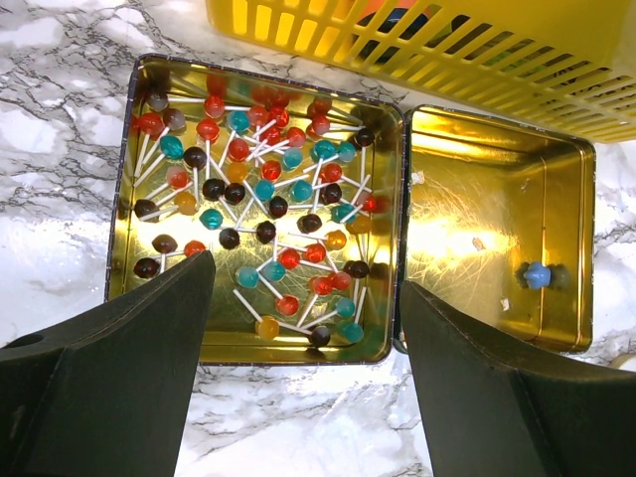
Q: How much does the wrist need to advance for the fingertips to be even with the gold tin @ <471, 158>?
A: ~7.5 inches
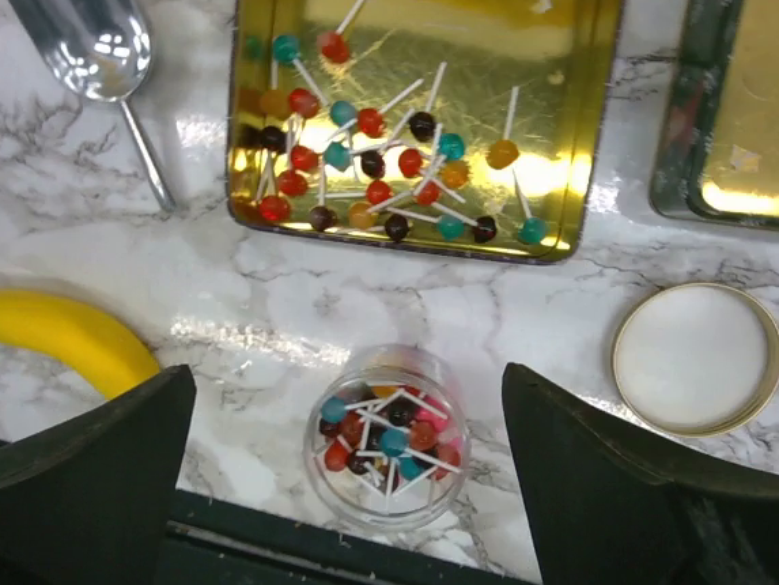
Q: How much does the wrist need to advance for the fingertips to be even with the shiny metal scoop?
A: ~8.3 inches
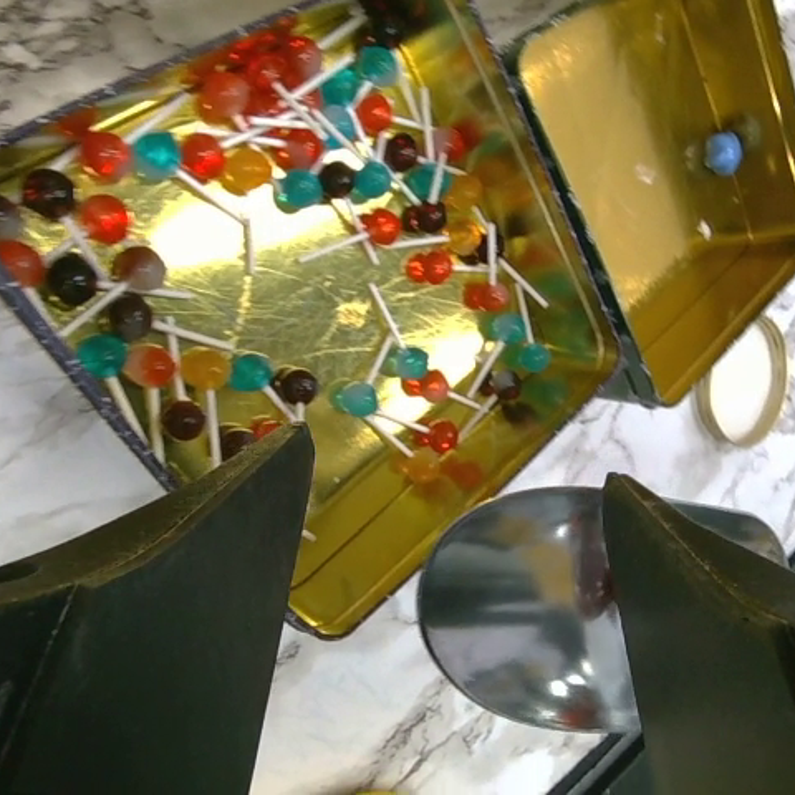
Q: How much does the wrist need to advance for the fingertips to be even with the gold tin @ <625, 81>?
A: ~10.2 inches
